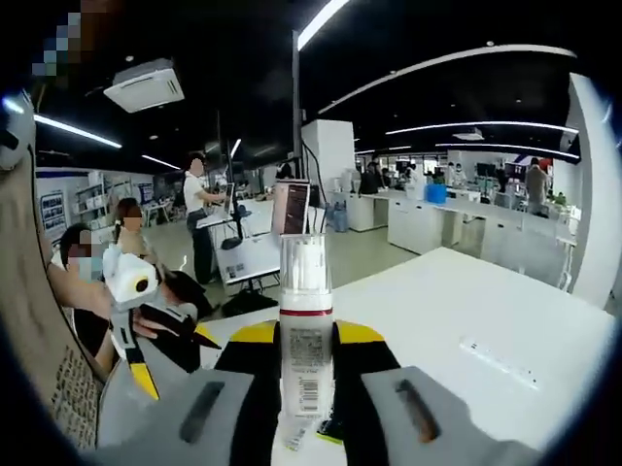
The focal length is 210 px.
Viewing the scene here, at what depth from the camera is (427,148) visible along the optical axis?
4660 millimetres

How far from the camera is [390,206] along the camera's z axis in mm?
2915

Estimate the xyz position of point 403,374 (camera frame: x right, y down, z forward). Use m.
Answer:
(0.034, 0.051, 0.054)

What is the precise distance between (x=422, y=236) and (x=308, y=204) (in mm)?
2362

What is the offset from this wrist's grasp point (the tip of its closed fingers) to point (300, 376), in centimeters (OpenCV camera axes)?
(-1.6, 2.5, -3.5)

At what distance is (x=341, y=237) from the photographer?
356.2cm

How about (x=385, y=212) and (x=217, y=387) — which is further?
(x=385, y=212)

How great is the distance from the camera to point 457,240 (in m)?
2.627

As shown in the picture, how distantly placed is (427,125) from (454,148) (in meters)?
1.312

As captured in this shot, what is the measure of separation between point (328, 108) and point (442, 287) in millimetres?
4224

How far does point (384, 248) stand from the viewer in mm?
2914

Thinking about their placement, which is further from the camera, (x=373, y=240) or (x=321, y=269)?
(x=373, y=240)

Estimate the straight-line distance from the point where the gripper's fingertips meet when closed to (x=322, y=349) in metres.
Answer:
0.033

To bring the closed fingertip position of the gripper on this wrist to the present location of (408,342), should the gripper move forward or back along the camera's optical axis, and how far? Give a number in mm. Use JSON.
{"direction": "forward", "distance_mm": 278}

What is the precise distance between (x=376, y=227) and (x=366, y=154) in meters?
2.344

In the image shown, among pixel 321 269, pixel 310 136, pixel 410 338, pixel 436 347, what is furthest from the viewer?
pixel 310 136

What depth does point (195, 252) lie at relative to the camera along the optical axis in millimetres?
2020

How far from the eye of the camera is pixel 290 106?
393 millimetres

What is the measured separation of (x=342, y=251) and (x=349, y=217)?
117.8cm

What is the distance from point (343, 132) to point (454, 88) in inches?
111.66

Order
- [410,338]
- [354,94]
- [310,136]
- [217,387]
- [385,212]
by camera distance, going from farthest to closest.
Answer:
[310,136] > [385,212] > [354,94] > [410,338] > [217,387]

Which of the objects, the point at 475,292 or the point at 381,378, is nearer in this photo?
the point at 381,378

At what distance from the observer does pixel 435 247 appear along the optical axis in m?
2.418

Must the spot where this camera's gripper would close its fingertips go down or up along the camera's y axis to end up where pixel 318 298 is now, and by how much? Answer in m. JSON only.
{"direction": "up", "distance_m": 0.022}

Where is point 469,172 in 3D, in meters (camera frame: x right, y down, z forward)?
(4.154, -1.543, 3.916)

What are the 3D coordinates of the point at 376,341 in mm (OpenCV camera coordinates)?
(32, 51, 82)

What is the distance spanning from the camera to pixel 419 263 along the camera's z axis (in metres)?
0.811
